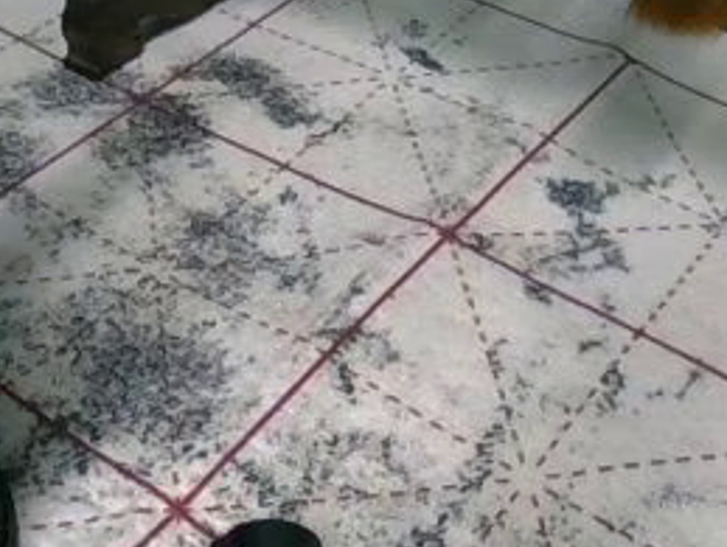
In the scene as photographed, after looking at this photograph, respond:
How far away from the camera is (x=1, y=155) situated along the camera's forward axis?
0.285 metres

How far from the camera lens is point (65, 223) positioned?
268 mm

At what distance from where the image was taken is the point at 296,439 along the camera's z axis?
22.5 centimetres

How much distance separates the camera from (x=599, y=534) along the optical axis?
0.704 ft

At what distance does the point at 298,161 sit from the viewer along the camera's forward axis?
29.1 cm

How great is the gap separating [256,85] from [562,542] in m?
0.161

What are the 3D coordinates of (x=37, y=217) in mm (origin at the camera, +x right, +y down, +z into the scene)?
(-80, -14, 268)

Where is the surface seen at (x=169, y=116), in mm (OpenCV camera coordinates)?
(-53, -42, 301)

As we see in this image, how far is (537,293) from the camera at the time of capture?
0.859ft

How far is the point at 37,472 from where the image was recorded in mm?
213

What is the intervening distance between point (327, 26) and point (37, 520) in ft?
0.612

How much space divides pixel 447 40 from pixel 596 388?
13.5 centimetres

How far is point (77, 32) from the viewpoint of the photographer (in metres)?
0.307

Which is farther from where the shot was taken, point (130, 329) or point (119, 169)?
point (119, 169)

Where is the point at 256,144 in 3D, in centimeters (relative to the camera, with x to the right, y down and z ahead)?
(-2.9, -3.4, 29.6)

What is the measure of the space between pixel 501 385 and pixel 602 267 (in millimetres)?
47

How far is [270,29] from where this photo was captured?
335 mm

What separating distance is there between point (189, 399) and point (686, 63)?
0.614ft

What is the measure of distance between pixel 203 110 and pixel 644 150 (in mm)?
117
